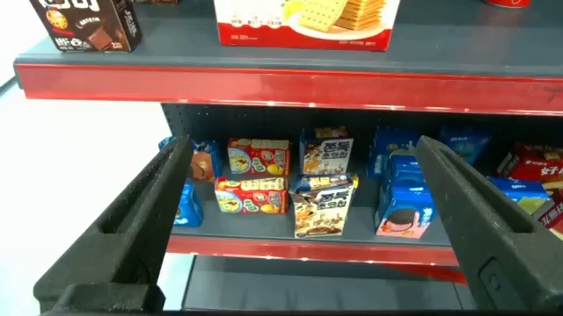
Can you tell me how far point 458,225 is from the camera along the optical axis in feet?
0.320

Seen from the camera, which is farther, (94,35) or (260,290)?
(260,290)

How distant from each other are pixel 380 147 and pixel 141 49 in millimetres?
500

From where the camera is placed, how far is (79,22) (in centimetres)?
31.5

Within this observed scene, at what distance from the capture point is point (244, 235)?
599mm

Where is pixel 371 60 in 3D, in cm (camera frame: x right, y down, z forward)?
(10.1, -11.2, 32.3)

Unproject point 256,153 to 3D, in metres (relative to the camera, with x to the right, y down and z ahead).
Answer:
(-0.055, -0.018, 0.667)

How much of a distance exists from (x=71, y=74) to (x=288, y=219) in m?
0.453

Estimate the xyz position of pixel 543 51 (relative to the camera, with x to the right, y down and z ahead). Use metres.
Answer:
(0.309, -0.130, 0.345)

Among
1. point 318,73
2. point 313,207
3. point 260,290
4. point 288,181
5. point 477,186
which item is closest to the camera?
point 477,186

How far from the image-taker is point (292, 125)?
718 mm

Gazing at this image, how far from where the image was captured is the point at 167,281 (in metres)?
0.895

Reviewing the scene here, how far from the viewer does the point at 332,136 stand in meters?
0.589

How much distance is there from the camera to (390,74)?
12.19 inches

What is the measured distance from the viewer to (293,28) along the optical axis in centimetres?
32.5

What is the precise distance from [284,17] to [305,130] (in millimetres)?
315

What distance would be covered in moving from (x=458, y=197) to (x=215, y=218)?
57.4 centimetres

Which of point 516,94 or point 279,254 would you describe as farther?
point 279,254

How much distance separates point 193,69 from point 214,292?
766mm

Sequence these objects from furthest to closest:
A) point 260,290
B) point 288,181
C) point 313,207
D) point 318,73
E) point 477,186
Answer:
point 260,290, point 288,181, point 313,207, point 318,73, point 477,186

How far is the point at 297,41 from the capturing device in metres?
0.335

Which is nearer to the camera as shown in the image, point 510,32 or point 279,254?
point 510,32

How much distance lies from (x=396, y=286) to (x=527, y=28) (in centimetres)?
77.0
